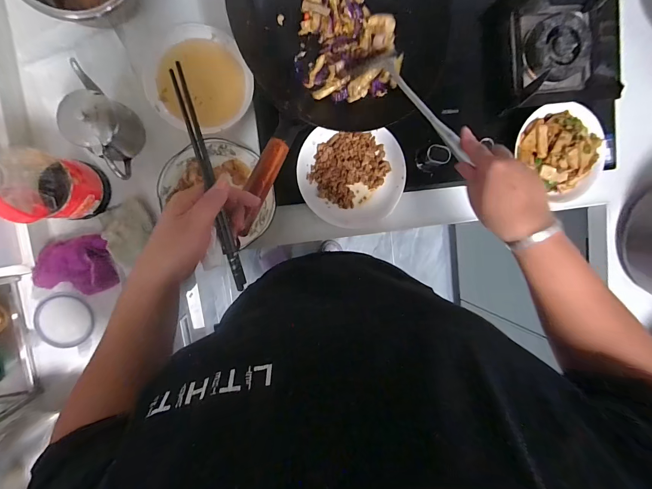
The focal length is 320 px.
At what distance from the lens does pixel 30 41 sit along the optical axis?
548 mm

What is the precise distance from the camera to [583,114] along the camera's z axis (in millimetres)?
657

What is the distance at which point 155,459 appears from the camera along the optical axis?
32.8 centimetres

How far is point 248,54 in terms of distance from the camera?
44.8cm

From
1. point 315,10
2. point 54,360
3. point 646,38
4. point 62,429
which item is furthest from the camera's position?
point 646,38

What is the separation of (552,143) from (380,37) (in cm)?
40.9

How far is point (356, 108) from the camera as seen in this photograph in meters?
0.551

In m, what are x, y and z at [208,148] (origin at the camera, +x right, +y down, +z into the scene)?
(-0.209, -0.171, 0.573)

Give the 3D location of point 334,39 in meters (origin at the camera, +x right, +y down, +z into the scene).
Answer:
(0.014, -0.347, 0.543)

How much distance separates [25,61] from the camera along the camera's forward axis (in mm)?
554

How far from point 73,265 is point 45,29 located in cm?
40.0

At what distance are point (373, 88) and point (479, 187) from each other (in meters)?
0.275

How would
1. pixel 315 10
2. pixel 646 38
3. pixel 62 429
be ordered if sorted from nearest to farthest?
pixel 62 429 < pixel 315 10 < pixel 646 38

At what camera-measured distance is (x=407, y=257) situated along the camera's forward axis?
5.180ft

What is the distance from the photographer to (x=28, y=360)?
0.582 metres

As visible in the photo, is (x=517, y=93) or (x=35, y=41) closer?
(x=35, y=41)

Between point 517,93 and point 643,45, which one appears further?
point 643,45

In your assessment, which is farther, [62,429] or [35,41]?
[35,41]

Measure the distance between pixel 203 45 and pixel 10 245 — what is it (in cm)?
45.4

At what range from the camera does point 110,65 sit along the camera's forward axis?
0.567m

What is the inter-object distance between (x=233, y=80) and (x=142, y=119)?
177mm

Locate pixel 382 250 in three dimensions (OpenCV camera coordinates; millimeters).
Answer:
(260, 29, 1487)

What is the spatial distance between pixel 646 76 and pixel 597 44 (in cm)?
24.3
